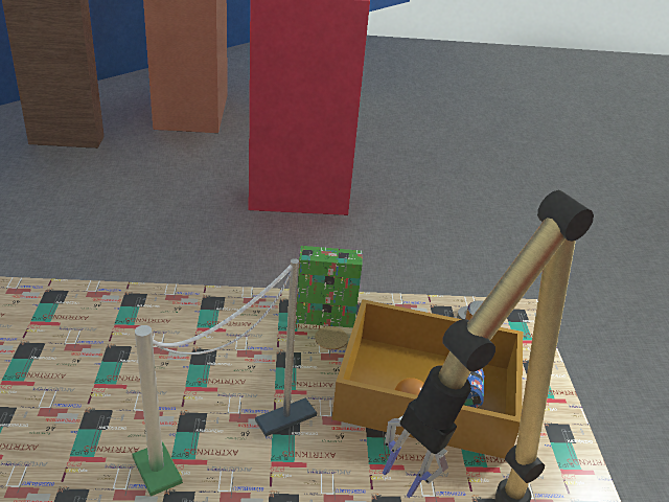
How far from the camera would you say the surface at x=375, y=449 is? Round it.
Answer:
5 ft
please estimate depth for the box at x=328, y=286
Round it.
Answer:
6 ft
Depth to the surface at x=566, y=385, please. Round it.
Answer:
6 ft
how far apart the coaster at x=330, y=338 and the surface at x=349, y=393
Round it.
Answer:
1 ft
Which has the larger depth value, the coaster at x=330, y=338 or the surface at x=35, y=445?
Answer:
the coaster at x=330, y=338
